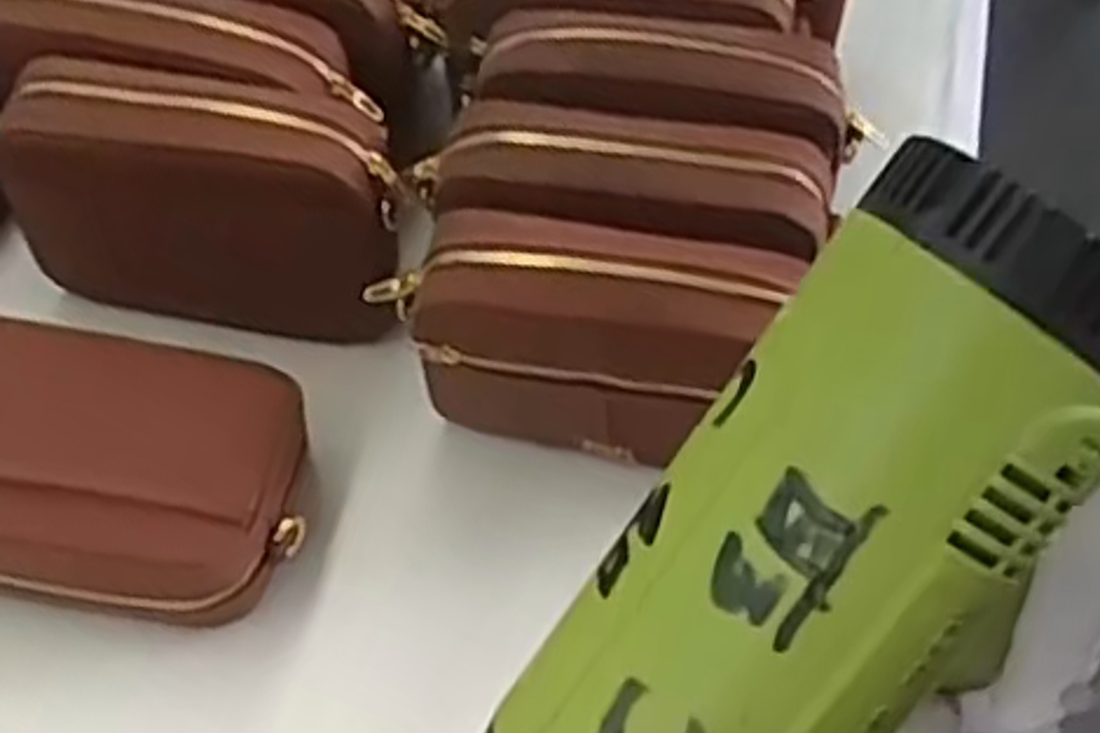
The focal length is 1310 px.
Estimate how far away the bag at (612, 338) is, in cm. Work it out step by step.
Endpoints: (365, 295), (743, 358)
Physical size ≈ 18.3 cm
Apparent size = √((743 - 365)² + (358 - 295)²) = 383 px
Distance = focal length × physical size / apparent size = 1310 × 18.3 / 383 = 62.6 cm
